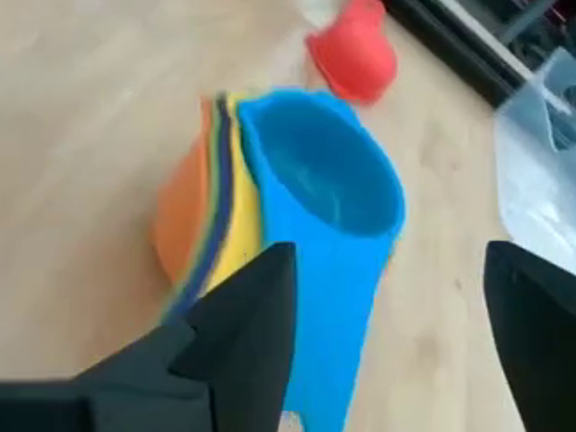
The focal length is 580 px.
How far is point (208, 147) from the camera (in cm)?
18.1
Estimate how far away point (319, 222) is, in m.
0.169
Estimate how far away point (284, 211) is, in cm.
16.4
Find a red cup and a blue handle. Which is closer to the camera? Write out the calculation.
Red cup: pixel (355, 54), depth ≈ 36.1 cm
Blue handle: pixel (318, 358), depth ≈ 15.7 cm
Comparison: 15.7 < 36.1
Closer: blue handle
